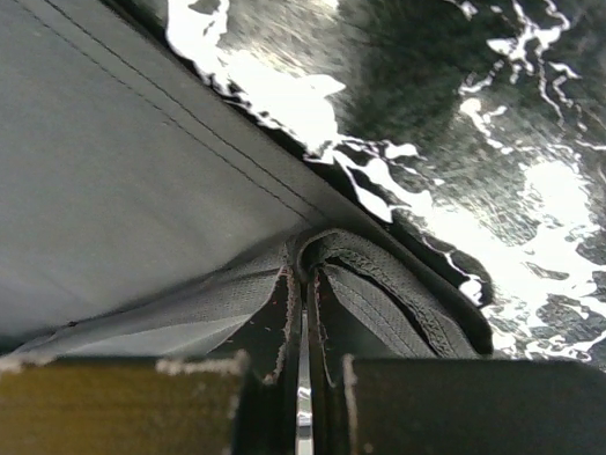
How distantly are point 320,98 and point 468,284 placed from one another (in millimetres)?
85

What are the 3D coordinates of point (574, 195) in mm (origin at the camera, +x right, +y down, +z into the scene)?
(68, -8, 111)

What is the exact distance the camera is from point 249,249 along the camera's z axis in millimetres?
174

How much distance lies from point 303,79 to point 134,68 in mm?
46

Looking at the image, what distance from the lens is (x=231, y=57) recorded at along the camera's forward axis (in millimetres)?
106

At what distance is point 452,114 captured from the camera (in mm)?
102

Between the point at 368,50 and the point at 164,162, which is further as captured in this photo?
the point at 164,162

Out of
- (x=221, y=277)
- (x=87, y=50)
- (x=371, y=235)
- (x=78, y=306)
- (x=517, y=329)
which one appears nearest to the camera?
(x=87, y=50)

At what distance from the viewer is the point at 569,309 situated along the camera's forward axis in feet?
0.49

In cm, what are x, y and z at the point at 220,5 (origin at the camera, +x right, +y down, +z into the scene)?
(-1.8, -4.8, 9.6)

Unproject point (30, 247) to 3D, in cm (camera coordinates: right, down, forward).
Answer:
(-13.6, 1.0, 22.6)

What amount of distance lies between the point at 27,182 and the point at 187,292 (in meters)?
0.08

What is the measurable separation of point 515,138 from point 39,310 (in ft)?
1.02

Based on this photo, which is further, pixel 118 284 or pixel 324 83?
pixel 118 284

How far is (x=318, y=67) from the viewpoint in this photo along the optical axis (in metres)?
0.10

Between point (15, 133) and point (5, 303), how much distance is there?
20.7 cm

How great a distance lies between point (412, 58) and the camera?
9.4 centimetres

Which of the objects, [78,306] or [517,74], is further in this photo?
[78,306]

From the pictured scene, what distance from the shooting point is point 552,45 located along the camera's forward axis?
84 millimetres

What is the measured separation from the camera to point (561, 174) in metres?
0.11

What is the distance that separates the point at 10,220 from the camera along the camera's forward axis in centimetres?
21.0

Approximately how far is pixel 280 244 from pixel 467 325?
3.06 inches

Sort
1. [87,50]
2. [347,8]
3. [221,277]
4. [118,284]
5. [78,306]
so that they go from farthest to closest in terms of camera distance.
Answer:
[78,306] → [118,284] → [221,277] → [87,50] → [347,8]
